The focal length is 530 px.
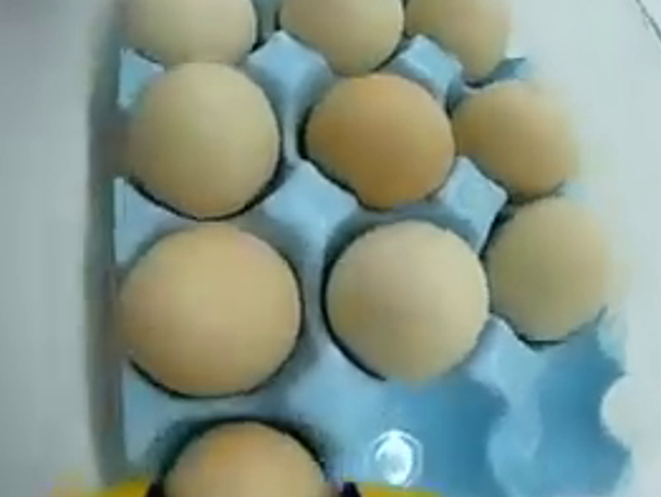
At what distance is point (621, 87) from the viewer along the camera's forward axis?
0.827 feet

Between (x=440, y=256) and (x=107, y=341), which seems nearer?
(x=440, y=256)

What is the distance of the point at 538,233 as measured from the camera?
0.14 m

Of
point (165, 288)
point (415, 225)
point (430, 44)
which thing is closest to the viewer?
point (165, 288)

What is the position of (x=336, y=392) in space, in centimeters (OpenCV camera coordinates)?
(0.2, 3.5, 12.6)

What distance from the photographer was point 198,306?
0.11 meters

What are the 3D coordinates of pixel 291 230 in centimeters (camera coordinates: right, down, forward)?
(-1.0, -0.4, 13.4)

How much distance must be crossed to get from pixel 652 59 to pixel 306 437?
0.995ft

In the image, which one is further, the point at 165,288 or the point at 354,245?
the point at 354,245

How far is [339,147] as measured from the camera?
0.464 feet

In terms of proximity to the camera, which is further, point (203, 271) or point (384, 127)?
point (384, 127)

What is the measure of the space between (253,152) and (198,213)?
2.1 cm

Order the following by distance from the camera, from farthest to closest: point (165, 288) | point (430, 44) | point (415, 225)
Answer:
point (430, 44) → point (415, 225) → point (165, 288)

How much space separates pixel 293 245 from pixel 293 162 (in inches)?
1.04

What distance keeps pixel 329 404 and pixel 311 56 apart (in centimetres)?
10.3

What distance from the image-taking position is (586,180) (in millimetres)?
218

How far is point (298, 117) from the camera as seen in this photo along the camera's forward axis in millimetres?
152

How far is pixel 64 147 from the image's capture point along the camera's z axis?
169mm

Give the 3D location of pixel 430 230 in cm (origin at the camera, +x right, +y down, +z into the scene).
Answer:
(2.5, -0.4, 13.1)

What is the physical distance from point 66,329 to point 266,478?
0.280 feet

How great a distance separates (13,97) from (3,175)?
0.116ft

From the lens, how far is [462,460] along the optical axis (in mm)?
138

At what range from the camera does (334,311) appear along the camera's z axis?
0.13m
